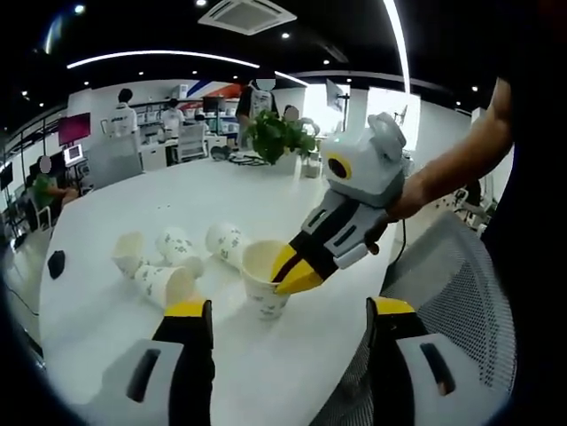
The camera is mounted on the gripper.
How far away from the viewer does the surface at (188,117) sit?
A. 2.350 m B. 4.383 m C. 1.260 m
B. 4.383 m
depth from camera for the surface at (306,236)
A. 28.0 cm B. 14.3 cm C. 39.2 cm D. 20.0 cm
D. 20.0 cm
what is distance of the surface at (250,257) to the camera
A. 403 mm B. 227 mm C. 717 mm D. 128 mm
B. 227 mm
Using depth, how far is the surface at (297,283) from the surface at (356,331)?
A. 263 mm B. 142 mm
B. 142 mm
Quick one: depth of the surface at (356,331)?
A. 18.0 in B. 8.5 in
B. 8.5 in
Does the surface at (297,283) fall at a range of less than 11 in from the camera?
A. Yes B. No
A. Yes
